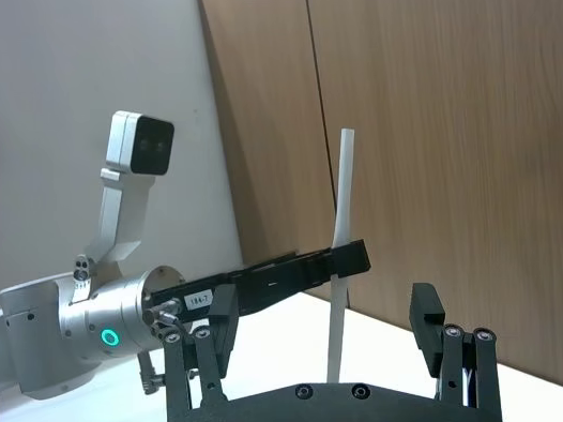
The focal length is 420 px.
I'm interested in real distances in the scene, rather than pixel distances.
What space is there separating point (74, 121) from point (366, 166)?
549 millimetres

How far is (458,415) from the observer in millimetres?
111

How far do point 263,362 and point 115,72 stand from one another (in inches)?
24.05

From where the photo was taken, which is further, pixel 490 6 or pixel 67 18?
pixel 67 18

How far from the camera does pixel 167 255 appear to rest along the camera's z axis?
3.021 ft

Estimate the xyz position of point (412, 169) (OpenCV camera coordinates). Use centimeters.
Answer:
(17.3, -5.5, 54.8)

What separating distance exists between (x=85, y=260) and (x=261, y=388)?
32.8 centimetres

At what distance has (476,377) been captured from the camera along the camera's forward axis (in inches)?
5.27

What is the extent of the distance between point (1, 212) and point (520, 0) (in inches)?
32.22

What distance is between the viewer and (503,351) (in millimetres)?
501

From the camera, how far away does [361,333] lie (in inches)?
25.20

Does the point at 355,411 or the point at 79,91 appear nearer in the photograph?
the point at 355,411

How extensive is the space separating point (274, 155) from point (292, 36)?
22.3 cm

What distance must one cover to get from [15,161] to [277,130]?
461 mm

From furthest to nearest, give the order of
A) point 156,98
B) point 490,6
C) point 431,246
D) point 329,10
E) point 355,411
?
point 156,98
point 329,10
point 431,246
point 490,6
point 355,411

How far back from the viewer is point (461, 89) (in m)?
0.463

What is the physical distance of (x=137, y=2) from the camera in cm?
83.4

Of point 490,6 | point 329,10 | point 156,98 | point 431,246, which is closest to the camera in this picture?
point 490,6

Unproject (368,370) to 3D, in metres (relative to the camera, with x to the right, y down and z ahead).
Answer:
(0.113, 0.205, 0.541)

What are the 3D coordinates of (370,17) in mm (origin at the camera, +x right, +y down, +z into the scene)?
(118, -256, 544)

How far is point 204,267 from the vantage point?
974 mm

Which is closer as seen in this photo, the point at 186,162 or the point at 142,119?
the point at 142,119

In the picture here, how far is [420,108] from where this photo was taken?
1.692 ft
